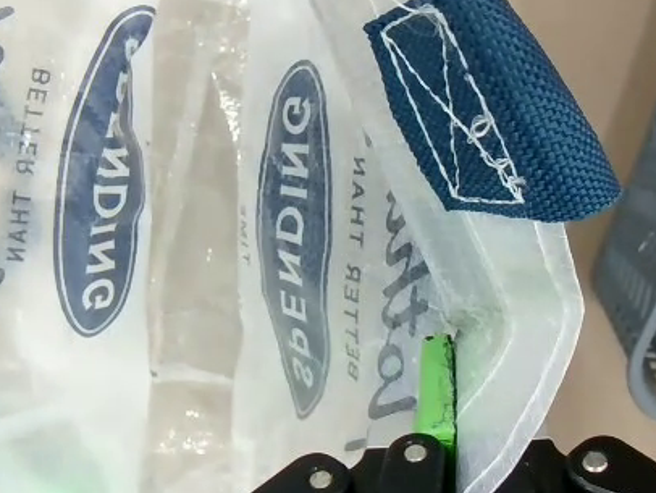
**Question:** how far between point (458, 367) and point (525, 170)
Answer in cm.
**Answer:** around 4.6 cm

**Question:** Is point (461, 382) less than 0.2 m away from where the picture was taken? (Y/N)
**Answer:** Y

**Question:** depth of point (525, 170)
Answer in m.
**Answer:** around 0.091 m

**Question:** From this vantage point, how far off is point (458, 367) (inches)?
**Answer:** around 4.6 in

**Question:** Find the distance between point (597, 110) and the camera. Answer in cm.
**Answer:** around 30.4 cm

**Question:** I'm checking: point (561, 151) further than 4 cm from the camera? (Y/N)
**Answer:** Y

